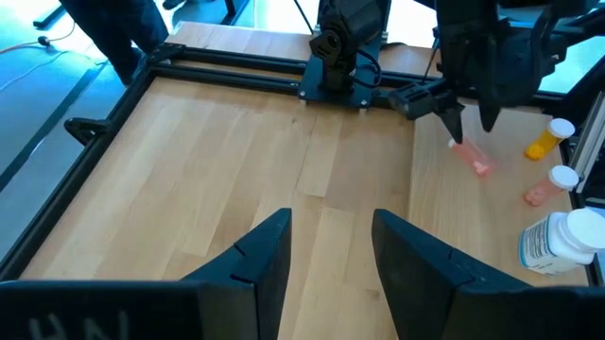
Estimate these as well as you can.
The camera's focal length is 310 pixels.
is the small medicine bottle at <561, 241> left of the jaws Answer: nope
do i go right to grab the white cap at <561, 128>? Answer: yep
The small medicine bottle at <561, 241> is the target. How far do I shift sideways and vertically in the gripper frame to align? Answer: right by 0.242 m, down by 0.110 m
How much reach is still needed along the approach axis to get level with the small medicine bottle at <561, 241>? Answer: 0.161 m
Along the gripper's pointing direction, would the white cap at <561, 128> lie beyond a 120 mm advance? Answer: yep
